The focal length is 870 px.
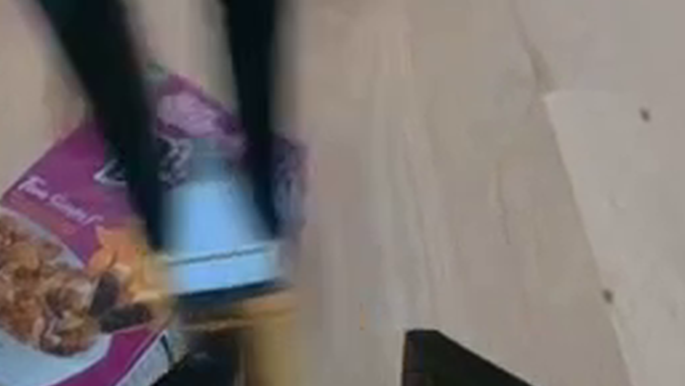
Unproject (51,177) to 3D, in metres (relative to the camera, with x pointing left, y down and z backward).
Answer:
(0.094, -0.005, -0.270)

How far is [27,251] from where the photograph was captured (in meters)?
0.252

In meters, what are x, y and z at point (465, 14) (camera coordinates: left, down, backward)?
(-0.051, -0.075, -0.377)

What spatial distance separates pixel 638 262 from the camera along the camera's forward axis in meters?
0.311

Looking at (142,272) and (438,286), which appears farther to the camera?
(438,286)

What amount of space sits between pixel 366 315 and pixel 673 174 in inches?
5.07

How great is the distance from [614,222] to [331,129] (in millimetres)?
108

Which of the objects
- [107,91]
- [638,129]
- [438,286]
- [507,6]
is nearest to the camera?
[107,91]

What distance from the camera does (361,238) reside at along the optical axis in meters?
0.312

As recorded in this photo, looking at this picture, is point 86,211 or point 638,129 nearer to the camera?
point 86,211

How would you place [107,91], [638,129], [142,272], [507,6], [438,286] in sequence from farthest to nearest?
[507,6]
[638,129]
[438,286]
[142,272]
[107,91]

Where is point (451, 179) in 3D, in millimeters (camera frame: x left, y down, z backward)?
(-39, -5, -328)

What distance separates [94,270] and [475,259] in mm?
133

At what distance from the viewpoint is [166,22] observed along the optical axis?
1.212 feet

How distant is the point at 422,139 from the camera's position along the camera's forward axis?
33.8 cm

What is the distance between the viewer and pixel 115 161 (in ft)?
0.420

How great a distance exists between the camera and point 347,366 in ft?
0.928

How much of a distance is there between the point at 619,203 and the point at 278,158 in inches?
8.78

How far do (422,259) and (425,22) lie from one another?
0.117 metres

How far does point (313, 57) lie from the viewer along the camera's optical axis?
1.182 feet

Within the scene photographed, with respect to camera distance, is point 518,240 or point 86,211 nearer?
point 86,211

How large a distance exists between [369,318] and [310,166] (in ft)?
0.218

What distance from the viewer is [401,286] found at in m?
0.301
